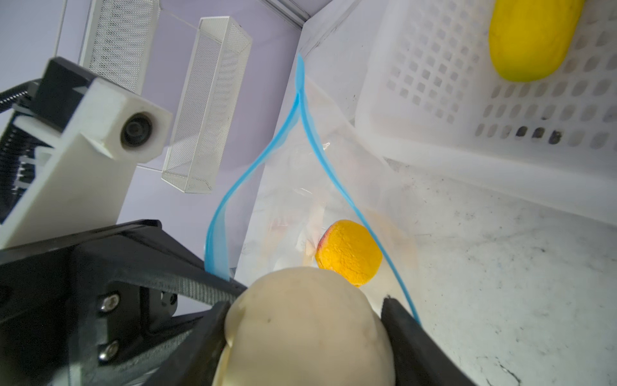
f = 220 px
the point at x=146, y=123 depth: 11.6 cm
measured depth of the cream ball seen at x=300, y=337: 6.8 cm
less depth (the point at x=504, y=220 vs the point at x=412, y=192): the point at x=504, y=220
